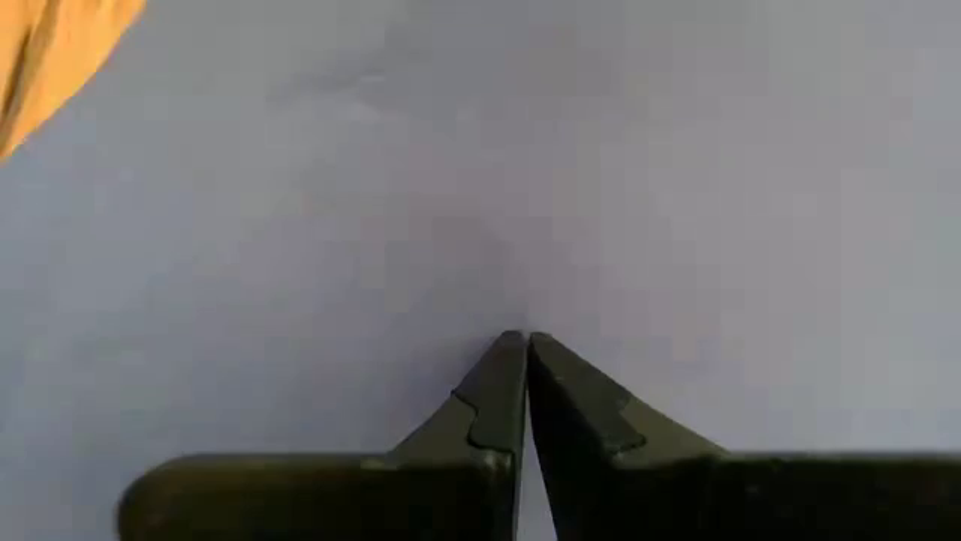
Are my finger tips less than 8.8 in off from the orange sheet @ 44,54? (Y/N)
Y
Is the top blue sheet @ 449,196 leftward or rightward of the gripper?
left
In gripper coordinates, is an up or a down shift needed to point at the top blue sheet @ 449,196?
up
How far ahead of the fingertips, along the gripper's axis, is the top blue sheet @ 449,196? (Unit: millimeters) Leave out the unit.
5
